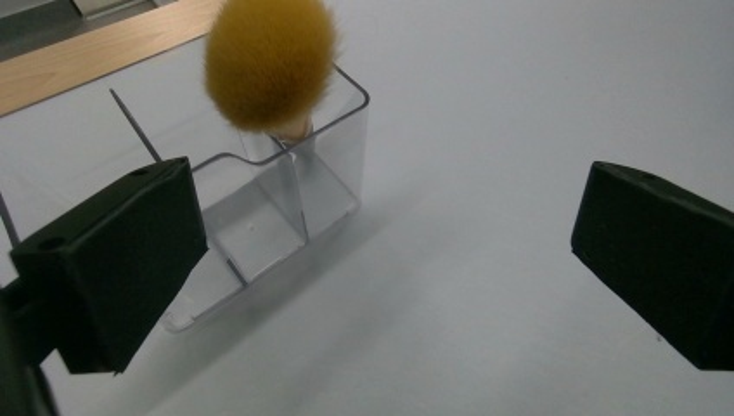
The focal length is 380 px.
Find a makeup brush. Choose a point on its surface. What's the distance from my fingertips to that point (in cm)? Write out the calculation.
Where the fingertips would meet: pixel (383, 191), depth ≈ 10.8 cm
Makeup brush: pixel (270, 45), depth ≈ 7.5 cm
Forward = object depth - fingertip depth = 7.5 - 10.8 = -3.3 cm
Right of the fingertips ≈ -2.4 cm
Down from the fingertips ≈ -2.8 cm
Straight-line distance = √(forward² + right² + down²) = √((-3.3)² + (-2.4)² + (-2.8)²) = 4.9 cm
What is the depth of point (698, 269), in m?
0.063
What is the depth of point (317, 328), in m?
0.195
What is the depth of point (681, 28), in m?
0.338
